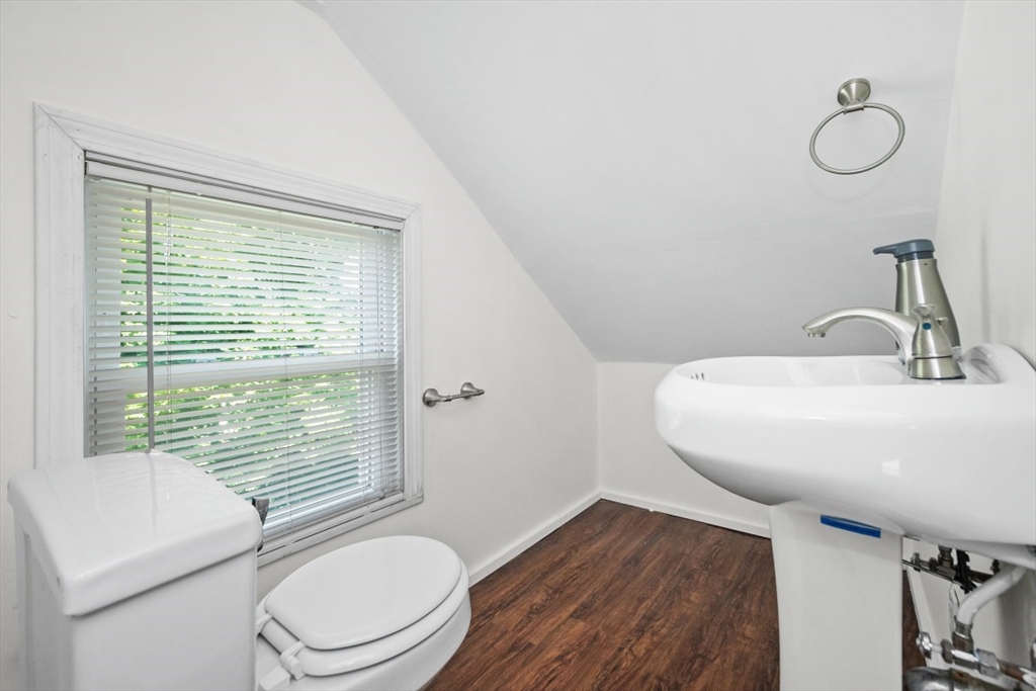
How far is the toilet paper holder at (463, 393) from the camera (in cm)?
145.2
